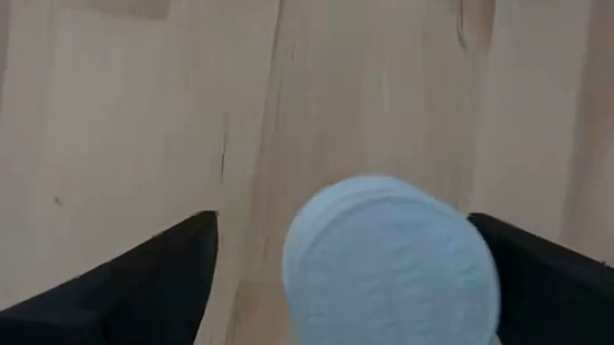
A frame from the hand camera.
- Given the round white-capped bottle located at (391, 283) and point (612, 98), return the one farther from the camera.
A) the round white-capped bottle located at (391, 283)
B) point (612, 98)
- B)
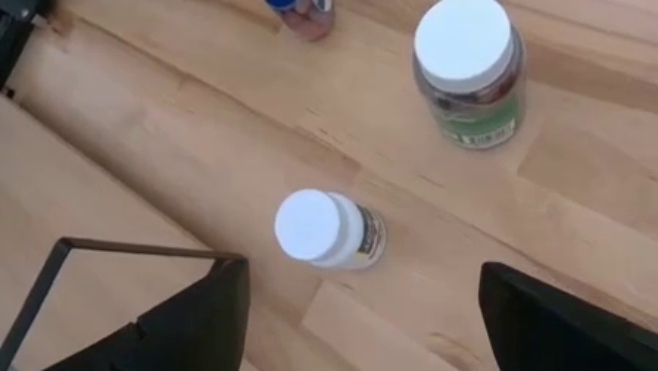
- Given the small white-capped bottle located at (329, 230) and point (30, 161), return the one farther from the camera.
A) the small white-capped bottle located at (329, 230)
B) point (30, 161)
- B)
